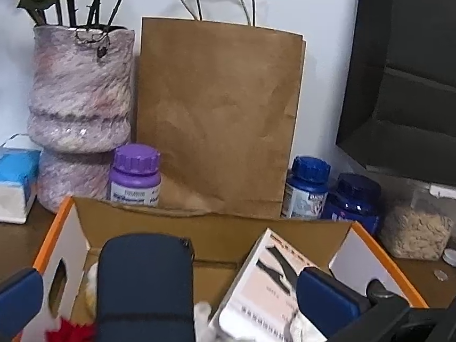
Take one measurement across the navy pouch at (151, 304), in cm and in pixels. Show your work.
Actual size ≈ 6.9 cm
Edge pixels: (96, 302), (193, 307)
Size in the image = √((193 - 96)² + (307 - 302)²) = 97 px
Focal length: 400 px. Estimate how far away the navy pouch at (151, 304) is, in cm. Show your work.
Depth = focal length · actual size / size in the image = 400 · 6.9 / 97 = 28.5 cm
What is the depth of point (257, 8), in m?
0.50
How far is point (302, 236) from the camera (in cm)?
43.0
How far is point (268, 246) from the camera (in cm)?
39.0
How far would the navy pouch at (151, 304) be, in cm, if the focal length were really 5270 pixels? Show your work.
Depth = focal length · actual size / size in the image = 5270 · 6.9 / 97 = 374.9 cm
